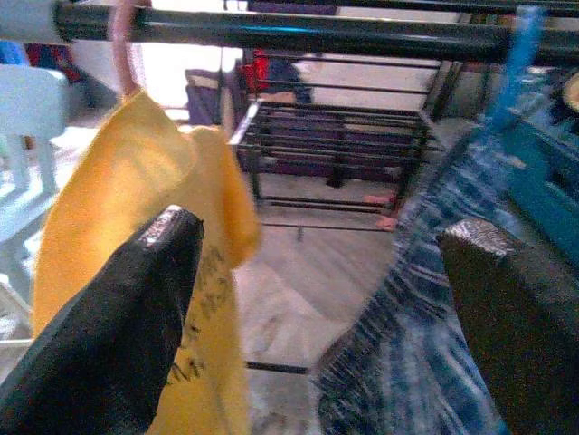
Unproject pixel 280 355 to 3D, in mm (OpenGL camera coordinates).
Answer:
(-18, -381, -986)

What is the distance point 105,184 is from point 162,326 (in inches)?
5.67

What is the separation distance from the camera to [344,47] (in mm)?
217

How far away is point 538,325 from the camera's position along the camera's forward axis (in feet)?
0.214

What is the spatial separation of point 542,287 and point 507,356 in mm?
18

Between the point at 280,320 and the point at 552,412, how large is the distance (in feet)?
3.498

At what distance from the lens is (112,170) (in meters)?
0.197

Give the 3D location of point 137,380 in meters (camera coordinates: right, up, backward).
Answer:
(-0.027, -0.030, -0.067)

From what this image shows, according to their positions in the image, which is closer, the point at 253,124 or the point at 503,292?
the point at 503,292

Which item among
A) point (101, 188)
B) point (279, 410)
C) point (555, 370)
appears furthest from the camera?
point (279, 410)

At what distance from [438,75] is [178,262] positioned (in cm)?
117.6

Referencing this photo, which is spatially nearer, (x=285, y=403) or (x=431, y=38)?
(x=431, y=38)

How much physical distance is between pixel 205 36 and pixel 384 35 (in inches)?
4.16

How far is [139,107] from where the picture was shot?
203 millimetres

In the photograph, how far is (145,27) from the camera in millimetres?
220

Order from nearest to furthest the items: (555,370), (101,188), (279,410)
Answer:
(555,370), (101,188), (279,410)

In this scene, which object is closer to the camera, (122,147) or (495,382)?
(495,382)

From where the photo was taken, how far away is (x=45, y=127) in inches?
41.09

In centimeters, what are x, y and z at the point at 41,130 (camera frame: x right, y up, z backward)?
(-69.9, 23.2, -104.8)

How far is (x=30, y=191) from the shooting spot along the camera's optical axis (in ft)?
3.666

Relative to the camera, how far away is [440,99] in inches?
42.69

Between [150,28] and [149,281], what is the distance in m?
0.203

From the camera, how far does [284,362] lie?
96.8cm
